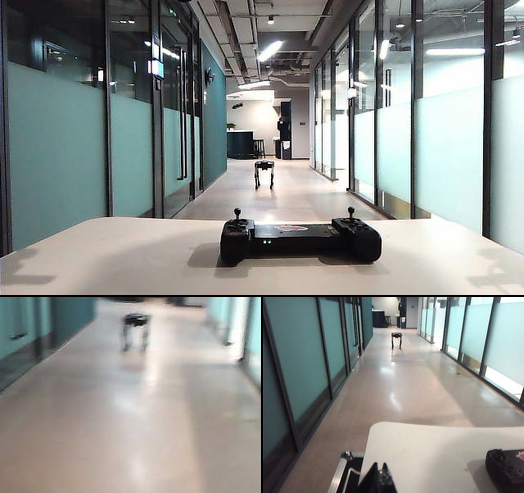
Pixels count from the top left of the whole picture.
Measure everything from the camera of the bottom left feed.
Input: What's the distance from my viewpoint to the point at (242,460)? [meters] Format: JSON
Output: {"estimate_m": 2.595}
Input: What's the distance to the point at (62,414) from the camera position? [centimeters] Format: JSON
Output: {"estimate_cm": 327.1}
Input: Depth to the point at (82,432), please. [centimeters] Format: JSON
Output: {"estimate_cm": 293.5}
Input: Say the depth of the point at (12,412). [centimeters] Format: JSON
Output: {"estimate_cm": 327.5}
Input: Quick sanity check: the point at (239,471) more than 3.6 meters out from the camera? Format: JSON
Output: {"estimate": false}
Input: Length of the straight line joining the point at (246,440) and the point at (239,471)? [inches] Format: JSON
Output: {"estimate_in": 20.1}
